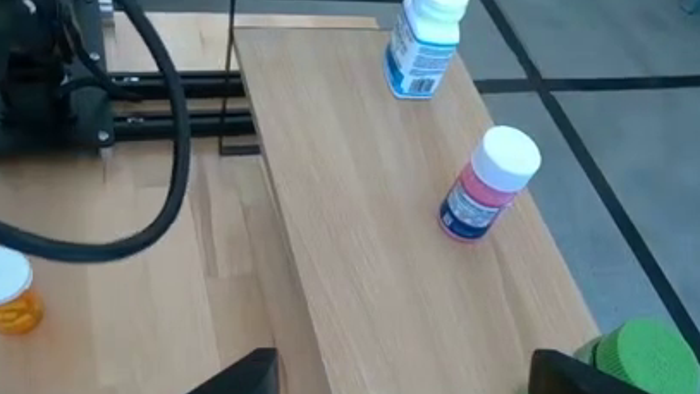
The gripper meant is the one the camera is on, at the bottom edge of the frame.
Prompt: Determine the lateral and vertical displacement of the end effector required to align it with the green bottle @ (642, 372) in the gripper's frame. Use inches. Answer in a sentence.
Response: The gripper should go 4.8 inches to the right and 2.8 inches down.

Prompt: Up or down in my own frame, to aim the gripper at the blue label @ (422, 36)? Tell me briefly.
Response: The gripper should go up.

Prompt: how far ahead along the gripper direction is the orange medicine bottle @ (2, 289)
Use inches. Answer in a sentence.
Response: The forward offset of the orange medicine bottle @ (2, 289) from the gripper's fingertips along the tool axis is 10.0 inches.

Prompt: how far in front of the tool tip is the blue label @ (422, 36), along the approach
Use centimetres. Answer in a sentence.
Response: In the gripper's forward direction, the gap from the tips to the blue label @ (422, 36) measures 34.6 centimetres.

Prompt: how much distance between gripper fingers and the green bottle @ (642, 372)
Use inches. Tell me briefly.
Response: The green bottle @ (642, 372) lies roughly 7.4 inches from the fingertips.

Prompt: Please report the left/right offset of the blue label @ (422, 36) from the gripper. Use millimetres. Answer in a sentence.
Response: Centering the tool tip on the blue label @ (422, 36) calls for a sideways translation of 44 millimetres to the right.

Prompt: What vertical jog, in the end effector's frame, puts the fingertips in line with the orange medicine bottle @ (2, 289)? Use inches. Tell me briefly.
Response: You'd move 3.3 inches down.

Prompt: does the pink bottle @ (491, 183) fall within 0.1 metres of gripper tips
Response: No.

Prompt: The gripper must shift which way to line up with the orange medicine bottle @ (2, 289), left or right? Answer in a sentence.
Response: The side of the gripper that the orange medicine bottle @ (2, 289) is on is the left.

